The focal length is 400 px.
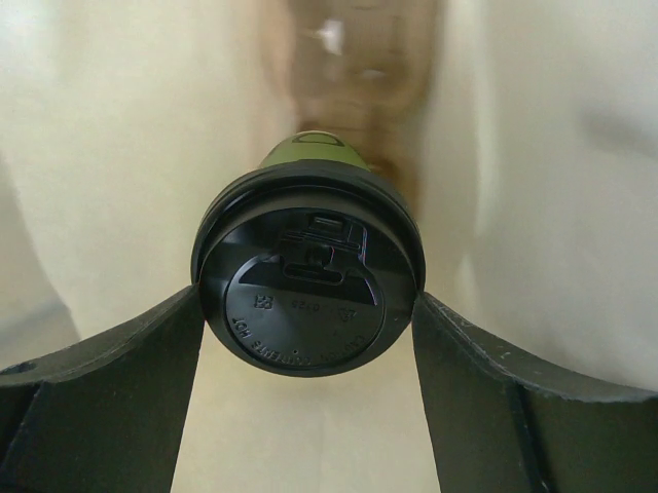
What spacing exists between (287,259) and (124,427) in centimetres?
6.5

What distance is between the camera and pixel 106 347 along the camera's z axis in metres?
0.087

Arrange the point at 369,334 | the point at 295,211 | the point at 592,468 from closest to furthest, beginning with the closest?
the point at 592,468 → the point at 295,211 → the point at 369,334

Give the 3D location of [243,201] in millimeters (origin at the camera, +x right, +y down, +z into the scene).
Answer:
(-28, -16, 134)

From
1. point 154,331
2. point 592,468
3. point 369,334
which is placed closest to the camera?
point 592,468

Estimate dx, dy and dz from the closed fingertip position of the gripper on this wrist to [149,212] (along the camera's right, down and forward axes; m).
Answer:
(-0.102, -0.040, 0.093)

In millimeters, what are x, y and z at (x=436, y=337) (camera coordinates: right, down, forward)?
(31, 25, 114)

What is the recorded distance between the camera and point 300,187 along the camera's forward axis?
0.133 m

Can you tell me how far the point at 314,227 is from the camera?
0.414 ft

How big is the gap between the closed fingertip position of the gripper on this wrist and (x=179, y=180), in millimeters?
139

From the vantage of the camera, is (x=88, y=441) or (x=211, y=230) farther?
(x=211, y=230)

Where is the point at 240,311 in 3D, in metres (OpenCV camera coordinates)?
(-0.030, 0.022, 0.139)

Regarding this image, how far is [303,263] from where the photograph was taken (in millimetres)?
131

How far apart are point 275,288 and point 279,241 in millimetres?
17

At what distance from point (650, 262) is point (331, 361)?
20.9cm

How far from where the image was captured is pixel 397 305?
0.140 m

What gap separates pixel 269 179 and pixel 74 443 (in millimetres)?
89

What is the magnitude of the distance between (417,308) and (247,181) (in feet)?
0.236

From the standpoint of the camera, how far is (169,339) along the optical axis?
10.7 cm

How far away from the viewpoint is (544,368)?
0.081 metres

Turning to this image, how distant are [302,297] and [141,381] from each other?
0.192 feet

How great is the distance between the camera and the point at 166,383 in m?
0.105

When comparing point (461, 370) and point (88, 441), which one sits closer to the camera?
point (88, 441)

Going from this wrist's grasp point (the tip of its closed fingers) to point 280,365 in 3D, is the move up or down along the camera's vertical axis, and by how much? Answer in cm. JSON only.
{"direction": "down", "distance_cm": 2.6}

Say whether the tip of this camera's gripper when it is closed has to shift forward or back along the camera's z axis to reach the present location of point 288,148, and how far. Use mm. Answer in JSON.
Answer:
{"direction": "forward", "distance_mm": 30}

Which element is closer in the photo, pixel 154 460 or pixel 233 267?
pixel 154 460

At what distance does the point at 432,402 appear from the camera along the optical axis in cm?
11.7
